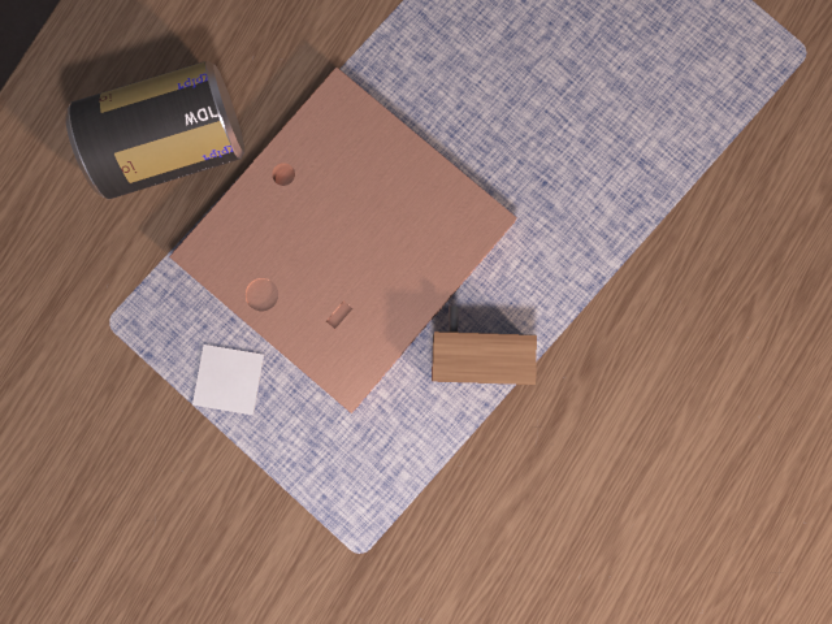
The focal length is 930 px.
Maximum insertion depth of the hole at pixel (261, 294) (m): 0.004 m
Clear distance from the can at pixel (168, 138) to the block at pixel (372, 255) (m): 0.008 m
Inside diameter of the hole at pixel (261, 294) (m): 0.025 m
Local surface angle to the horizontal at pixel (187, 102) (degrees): 1 deg
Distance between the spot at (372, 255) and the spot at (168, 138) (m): 0.168 m
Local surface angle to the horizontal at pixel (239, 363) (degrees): 0 deg
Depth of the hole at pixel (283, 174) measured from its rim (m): 0.016 m
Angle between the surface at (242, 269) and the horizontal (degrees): 0 deg
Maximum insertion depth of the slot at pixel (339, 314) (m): 0.007 m
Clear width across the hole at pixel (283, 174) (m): 0.017 m
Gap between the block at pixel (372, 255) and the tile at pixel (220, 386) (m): 0.010 m
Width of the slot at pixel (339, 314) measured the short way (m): 0.009 m
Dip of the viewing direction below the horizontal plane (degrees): 85 deg
